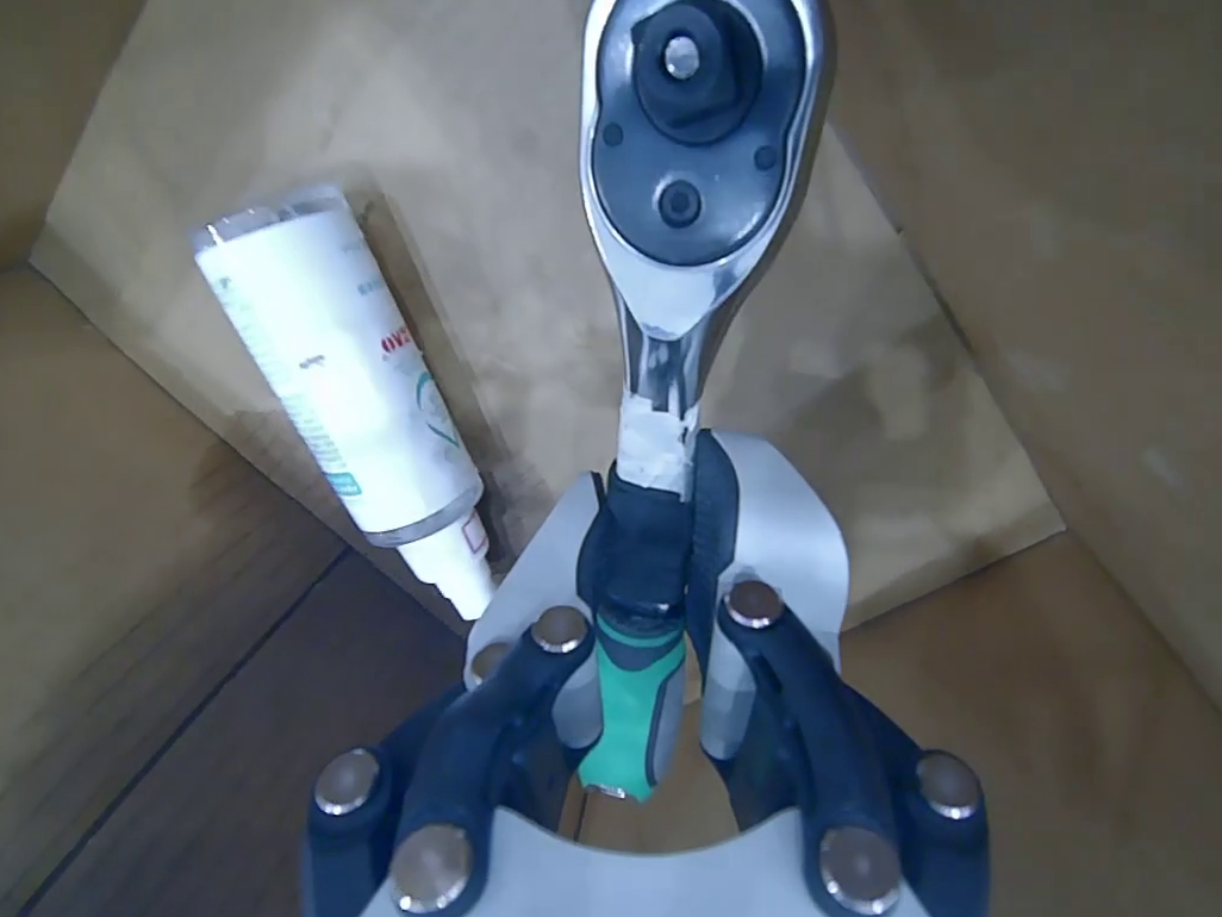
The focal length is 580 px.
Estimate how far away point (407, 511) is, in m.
0.167
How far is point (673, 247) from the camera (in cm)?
8.5
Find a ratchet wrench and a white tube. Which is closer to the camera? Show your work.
Ratchet wrench: pixel (696, 142), depth ≈ 7.7 cm
White tube: pixel (329, 369), depth ≈ 14.7 cm
Compare the depths: 7.7 < 14.7
Closer to the camera: ratchet wrench
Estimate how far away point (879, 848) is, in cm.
5.7
